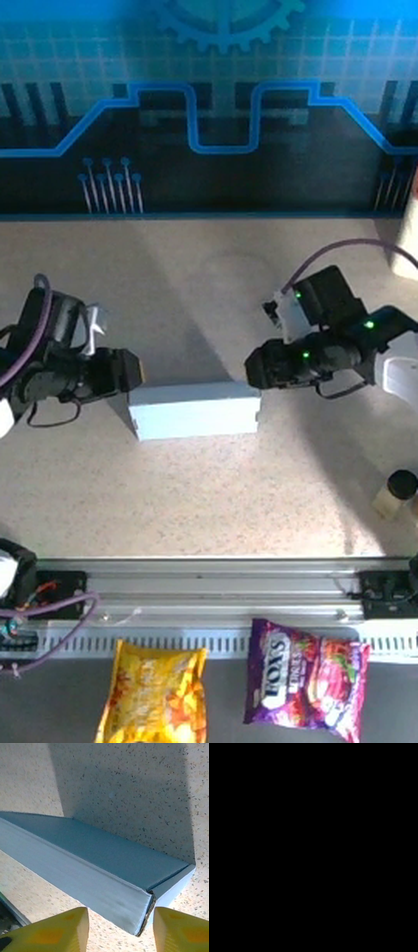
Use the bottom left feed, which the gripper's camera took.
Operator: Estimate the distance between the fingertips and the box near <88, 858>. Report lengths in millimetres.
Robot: 60
